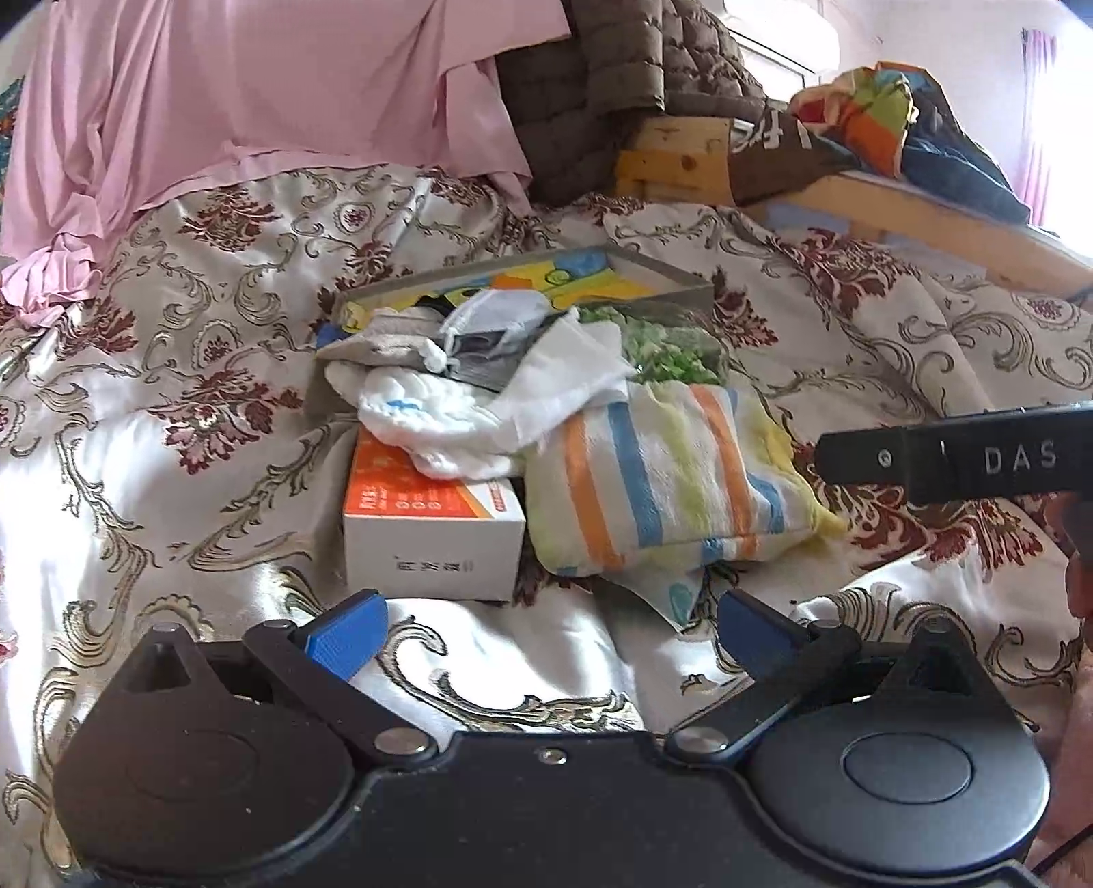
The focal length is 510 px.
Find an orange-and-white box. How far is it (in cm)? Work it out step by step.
Location: (419, 537)
Edge pixels: (344, 507), (522, 540)
Span in pixels = √((522 − 344)² + (540 − 507)²) = 181 px
True span ≈ 7.6 cm
Distance from the camera = focal length × true span / span in pixels = 510 × 7.6 / 181 = 21.4 cm
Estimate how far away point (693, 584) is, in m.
0.223
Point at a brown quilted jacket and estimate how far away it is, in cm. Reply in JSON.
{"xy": [635, 60], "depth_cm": 62.0}
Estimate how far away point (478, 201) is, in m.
0.723
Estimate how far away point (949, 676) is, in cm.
6.8
